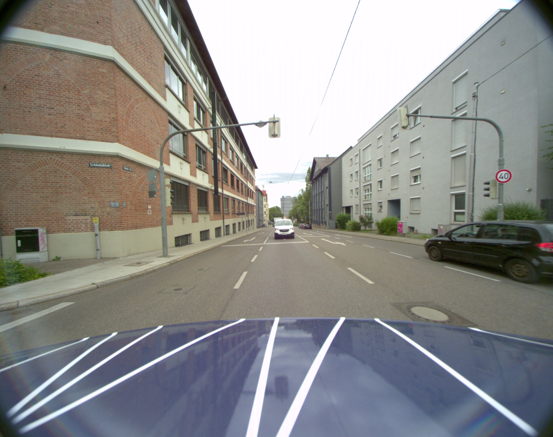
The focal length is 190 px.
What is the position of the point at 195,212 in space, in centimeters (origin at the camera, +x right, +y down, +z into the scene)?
(-637, -61, 1503)

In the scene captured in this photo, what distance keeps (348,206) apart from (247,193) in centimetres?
2114

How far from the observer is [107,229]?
303 inches

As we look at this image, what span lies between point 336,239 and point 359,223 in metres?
11.8

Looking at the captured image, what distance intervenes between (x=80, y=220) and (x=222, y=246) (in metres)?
7.76

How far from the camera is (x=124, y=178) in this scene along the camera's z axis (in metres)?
8.14

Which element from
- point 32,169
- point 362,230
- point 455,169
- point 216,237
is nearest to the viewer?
point 32,169

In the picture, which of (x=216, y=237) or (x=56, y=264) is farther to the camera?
(x=216, y=237)

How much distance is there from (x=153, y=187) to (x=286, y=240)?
35.6 ft

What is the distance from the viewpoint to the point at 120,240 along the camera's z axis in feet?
25.7

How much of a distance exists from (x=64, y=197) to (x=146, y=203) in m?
2.74

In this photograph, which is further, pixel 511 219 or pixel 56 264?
pixel 511 219

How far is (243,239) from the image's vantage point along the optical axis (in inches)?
783

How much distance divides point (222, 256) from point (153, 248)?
3.52 meters

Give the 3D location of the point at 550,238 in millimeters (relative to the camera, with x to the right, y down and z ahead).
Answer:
(6621, 425, 4715)

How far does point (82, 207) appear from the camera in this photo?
735 cm

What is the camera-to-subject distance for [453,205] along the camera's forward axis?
48.0 ft

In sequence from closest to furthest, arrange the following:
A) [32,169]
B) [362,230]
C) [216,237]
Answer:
1. [32,169]
2. [216,237]
3. [362,230]

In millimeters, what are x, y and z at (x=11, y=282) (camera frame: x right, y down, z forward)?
(-6410, 1493, 4676)

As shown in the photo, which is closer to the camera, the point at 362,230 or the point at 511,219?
the point at 511,219

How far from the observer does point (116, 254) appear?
7.79 m

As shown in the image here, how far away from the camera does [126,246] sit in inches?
321

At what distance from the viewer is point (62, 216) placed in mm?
7172
